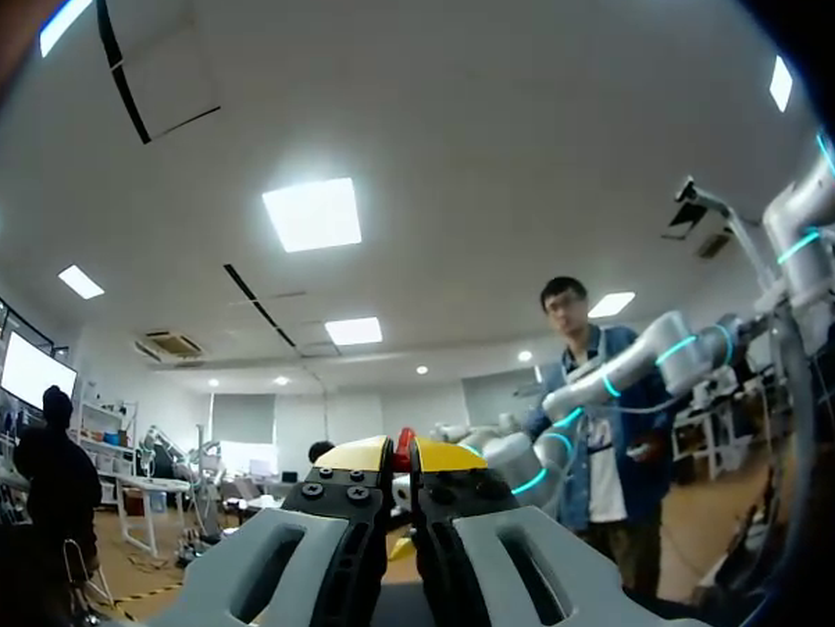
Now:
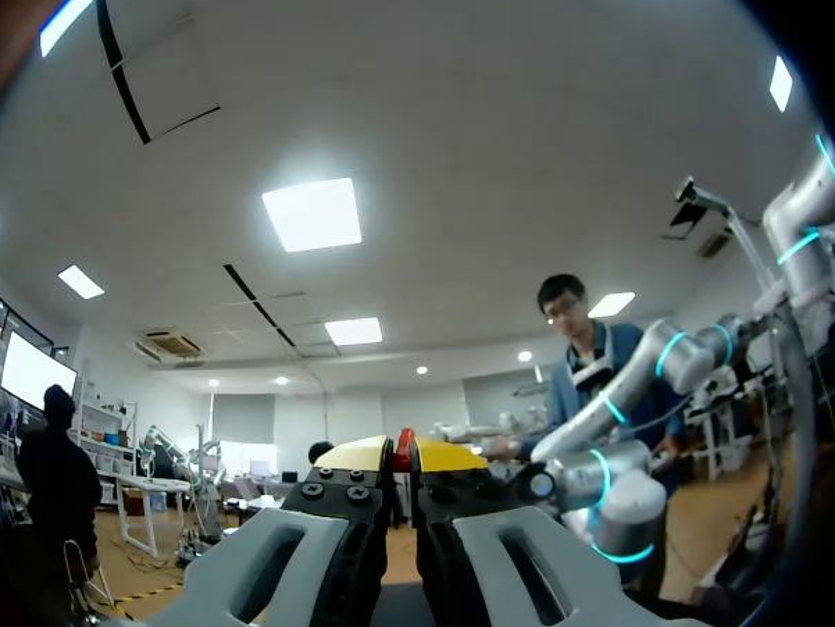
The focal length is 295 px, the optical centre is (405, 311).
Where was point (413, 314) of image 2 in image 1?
[413, 315]
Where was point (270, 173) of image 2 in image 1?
[270, 173]
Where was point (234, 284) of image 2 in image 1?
[233, 284]
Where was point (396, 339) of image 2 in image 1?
[396, 340]
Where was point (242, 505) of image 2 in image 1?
[242, 505]
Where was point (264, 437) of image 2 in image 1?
[264, 437]
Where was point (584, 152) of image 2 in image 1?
[584, 152]
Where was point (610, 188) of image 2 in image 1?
[610, 188]
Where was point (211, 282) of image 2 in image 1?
[211, 283]
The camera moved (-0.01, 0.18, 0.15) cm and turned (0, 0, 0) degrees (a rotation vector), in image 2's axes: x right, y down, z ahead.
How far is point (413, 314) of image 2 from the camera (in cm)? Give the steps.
Same point in image 1: (413, 315)
Lens distortion: small
With the camera's turn undone = (413, 315) rotated by (0, 0, 0) degrees = (413, 315)
Disparity in y = 315 - 314 = 1 px, too small to triangulate
Estimated depth: about 327.3 cm
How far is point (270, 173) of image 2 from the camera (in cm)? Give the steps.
Same point in image 1: (270, 173)
Lens distortion: too large to triangulate
Estimated depth: about 147.8 cm
